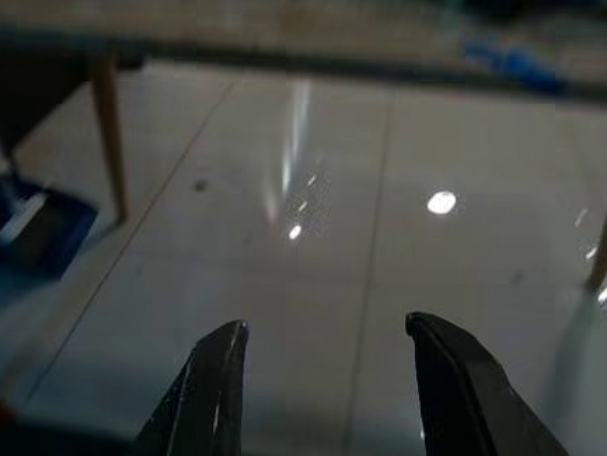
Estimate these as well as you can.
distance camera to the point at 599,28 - 38.7 cm
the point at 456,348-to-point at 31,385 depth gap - 90.6 cm
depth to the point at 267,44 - 37.5 cm
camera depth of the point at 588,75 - 34.0 cm
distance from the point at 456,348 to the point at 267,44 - 31.9 cm
